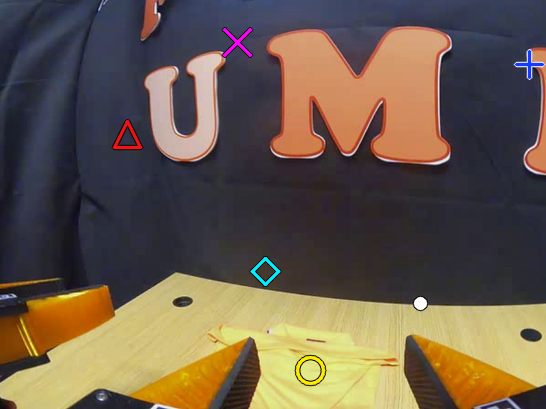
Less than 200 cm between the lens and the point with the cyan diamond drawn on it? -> Yes
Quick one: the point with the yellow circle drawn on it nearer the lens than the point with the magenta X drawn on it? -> Yes
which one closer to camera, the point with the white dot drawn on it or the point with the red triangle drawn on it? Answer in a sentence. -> Closer: the point with the white dot drawn on it
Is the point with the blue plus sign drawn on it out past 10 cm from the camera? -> Yes
